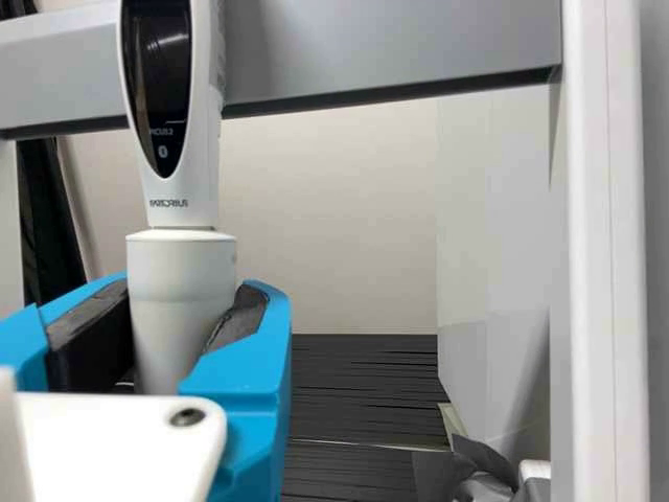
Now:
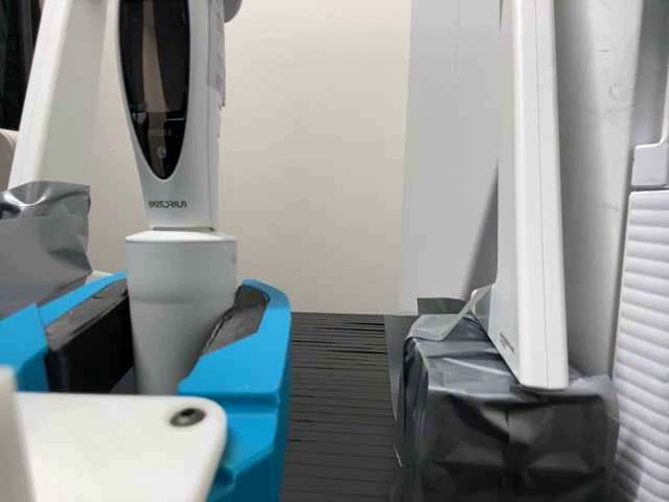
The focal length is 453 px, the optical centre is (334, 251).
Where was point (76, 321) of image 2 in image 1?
on the gripper
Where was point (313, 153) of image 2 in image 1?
[340, 150]
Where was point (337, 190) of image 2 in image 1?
[369, 191]
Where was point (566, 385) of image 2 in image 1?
out of view
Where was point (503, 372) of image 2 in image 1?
out of view
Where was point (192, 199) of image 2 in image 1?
moved
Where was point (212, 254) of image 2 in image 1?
moved
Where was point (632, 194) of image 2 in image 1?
out of view
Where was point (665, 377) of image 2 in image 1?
out of view
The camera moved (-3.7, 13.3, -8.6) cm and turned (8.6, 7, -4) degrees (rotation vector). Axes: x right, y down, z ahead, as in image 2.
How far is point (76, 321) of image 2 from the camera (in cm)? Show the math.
Same point in image 1: it moves with the camera, so can't triangulate
Depth by eye ≈ 9.9 cm
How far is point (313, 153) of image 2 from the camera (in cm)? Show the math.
Same point in image 1: (340, 150)
Lens distortion: small
With the camera's turn undone = (340, 150) rotated by (-8.6, -7, 4) degrees = (289, 218)
Disparity in y = 218 - 153 = 65 px
Pixels from centre = 218 - 251 = -33 px
Depth = (focal length * move down - pixels from centre * move ahead) / disparity = (453 * 13.3 - (-33) * (-8.6)) / 65 = (6024.9 - 283.8) / 65 = 5741.1 / 65 = 88.3 cm
